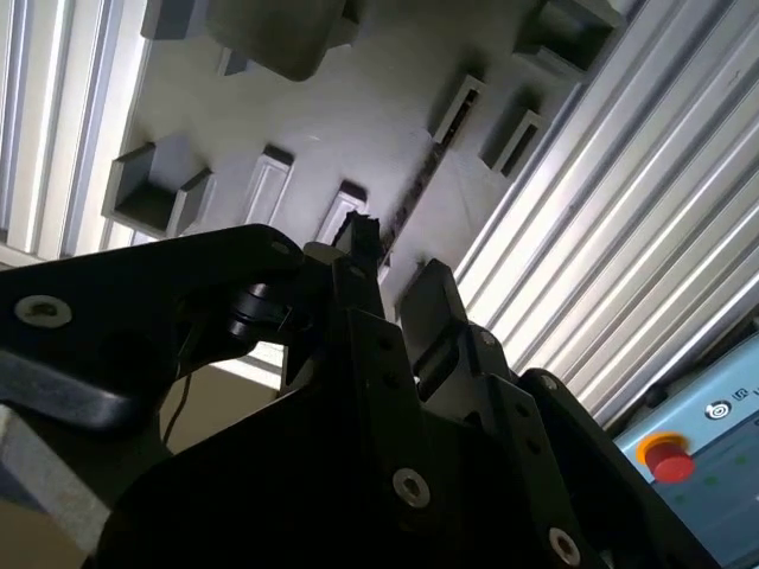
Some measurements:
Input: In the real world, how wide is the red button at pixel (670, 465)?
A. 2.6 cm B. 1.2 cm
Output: A
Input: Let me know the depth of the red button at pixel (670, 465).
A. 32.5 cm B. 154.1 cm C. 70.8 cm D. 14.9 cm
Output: A
